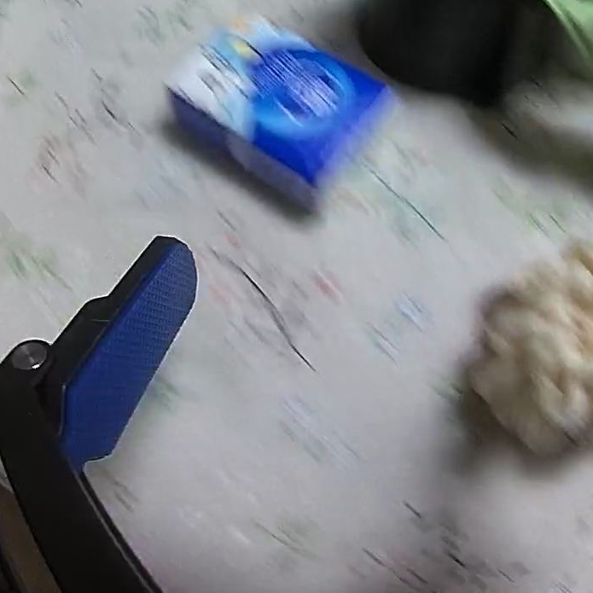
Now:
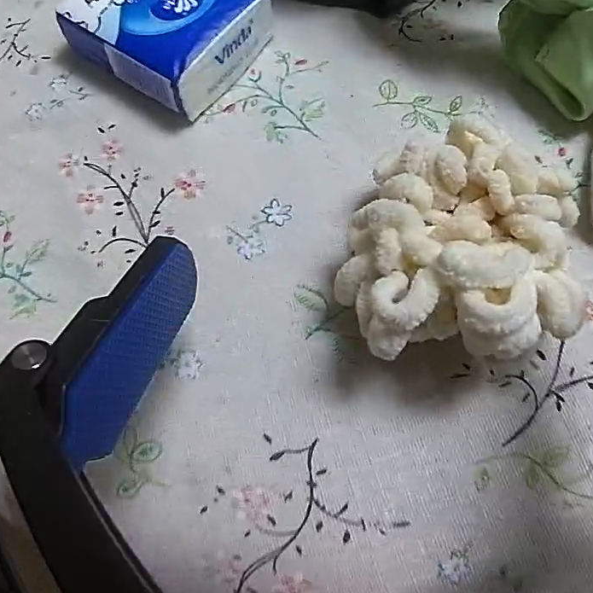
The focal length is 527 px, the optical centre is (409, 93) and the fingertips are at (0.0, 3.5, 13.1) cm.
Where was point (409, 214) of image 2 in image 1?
[561, 335]
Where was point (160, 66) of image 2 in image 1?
[295, 164]
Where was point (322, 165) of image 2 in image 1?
[451, 267]
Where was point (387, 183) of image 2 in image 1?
[532, 300]
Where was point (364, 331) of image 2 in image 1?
[508, 424]
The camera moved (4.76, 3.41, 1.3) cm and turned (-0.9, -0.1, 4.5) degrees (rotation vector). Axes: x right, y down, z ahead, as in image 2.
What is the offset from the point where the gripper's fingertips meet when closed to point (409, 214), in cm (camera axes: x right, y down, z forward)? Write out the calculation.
In image 1: (561, 335)
Lens distortion: too large to triangulate
Depth by eye ≈ 12.1 cm
Right of the camera = (x - centre x) · depth / focal length = (409 - 409) · 12.1 / 527 = 0.0 cm
Down from the camera = (y - centre y) · depth / focal length = (214 - 93) · 12.1 / 527 = 2.8 cm
From the fingertips = (right, down, depth) - fingertips = (0.0, 2.8, 12.1) - (0.0, 3.5, 13.1) = (0.0, -0.7, -1.0) cm
Would the fingertips close on that exact spot? yes
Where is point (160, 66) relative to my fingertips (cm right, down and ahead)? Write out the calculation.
In image 1: (295, 164)
Lens distortion: too large to triangulate
Depth by eye ≈ 15.9 cm
Right of the camera ≈ -8.1 cm
Down from the camera ≈ -0.9 cm
From the fingertips = (right, down, depth) - fingertips = (-8.1, -0.9, 15.9) - (0.0, 3.5, 13.1) = (-8.1, -4.4, 2.8) cm
Would the fingertips close on that exact spot? no
